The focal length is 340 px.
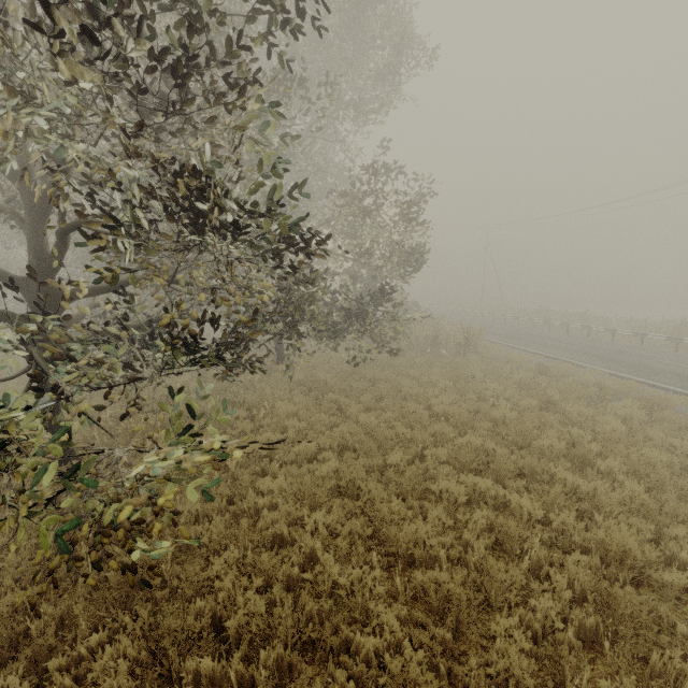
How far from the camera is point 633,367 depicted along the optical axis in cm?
1552

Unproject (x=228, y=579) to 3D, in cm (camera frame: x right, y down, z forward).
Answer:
(-136, 278, 406)

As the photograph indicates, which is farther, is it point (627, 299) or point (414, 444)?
point (627, 299)

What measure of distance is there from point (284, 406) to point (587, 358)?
1589cm

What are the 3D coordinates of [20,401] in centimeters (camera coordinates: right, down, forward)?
(-294, 52, 313)

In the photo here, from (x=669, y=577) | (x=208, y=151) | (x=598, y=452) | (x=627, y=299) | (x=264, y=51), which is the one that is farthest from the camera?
(x=627, y=299)

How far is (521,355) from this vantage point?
1728cm

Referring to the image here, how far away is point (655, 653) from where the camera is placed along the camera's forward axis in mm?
3525

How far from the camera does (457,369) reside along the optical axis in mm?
15836

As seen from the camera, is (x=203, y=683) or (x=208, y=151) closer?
(x=208, y=151)

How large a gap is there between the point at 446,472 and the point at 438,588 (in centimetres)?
310

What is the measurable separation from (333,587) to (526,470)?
14.0ft

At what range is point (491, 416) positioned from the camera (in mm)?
9852

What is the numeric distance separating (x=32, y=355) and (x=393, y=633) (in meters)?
6.08

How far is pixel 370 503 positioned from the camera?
6074mm

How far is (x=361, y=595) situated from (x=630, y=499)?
17.3 feet

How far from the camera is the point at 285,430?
9398 millimetres

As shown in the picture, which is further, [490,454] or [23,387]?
[23,387]

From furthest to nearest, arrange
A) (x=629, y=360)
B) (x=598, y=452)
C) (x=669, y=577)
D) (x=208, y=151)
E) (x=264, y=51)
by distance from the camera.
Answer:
1. (x=629, y=360)
2. (x=264, y=51)
3. (x=598, y=452)
4. (x=669, y=577)
5. (x=208, y=151)

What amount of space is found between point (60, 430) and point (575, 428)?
9.97 m

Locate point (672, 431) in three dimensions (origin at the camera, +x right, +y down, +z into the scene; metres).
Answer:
(8.39, 2.24, 8.79)

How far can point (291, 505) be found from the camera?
5.85 meters

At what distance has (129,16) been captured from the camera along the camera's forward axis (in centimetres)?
275
